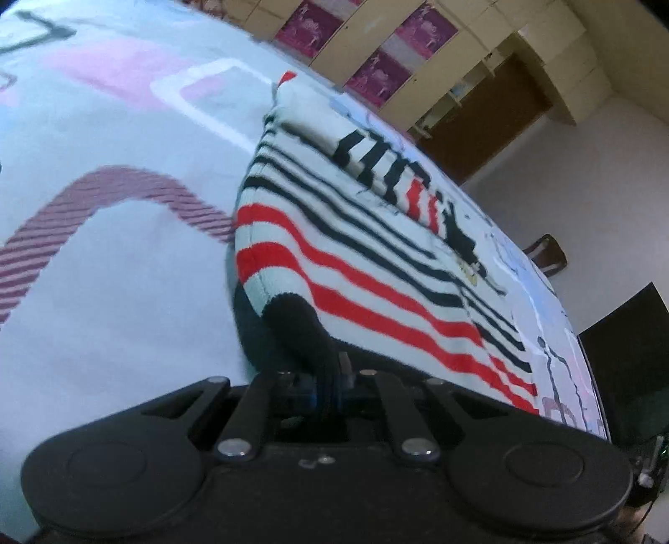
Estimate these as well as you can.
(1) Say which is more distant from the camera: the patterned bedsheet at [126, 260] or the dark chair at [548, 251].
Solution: The dark chair
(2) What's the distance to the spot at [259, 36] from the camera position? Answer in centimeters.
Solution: About 183.8 cm
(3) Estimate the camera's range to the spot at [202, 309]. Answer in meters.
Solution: About 0.131 m
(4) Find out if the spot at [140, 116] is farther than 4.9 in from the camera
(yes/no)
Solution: Yes
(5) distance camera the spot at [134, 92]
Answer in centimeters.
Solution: About 16.9 cm
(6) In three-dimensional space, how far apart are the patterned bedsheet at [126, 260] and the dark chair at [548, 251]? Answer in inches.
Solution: About 98.4 in
